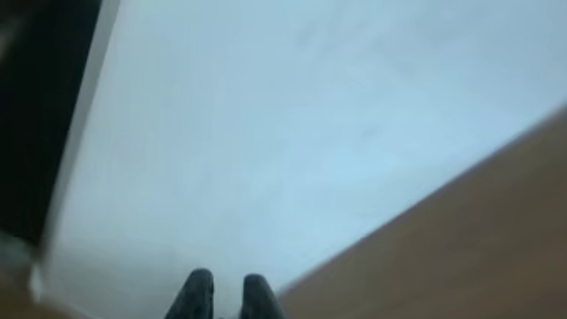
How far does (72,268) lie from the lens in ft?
3.447

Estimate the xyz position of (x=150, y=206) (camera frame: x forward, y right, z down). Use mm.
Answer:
(774, -192, 67)

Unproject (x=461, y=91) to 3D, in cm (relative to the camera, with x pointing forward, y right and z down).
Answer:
(47.4, 14.9, -5.9)

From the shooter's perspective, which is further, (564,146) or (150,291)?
(150,291)

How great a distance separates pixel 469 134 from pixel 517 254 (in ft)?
0.409

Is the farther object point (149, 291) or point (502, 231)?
point (149, 291)

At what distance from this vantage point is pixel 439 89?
0.479m

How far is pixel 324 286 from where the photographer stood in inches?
28.13

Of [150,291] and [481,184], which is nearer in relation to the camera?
[481,184]

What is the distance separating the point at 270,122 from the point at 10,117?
0.821 metres

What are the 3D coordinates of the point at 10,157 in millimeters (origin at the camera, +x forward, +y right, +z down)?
(1182, -625, -2)

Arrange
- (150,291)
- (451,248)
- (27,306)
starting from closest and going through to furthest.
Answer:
1. (451,248)
2. (150,291)
3. (27,306)

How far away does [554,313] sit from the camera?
378mm

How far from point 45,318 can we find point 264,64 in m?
0.954

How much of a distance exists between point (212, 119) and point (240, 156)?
0.209ft

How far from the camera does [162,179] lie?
27.87 inches

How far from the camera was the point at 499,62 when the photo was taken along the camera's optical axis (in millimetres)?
446

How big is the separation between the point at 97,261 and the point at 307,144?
0.594 m

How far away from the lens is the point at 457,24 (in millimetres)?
423

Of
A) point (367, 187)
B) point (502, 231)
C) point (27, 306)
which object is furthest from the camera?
point (27, 306)

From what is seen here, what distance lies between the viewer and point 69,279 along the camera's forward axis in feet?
3.626

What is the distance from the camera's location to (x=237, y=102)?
554 millimetres

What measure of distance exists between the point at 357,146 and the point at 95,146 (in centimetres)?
34.1
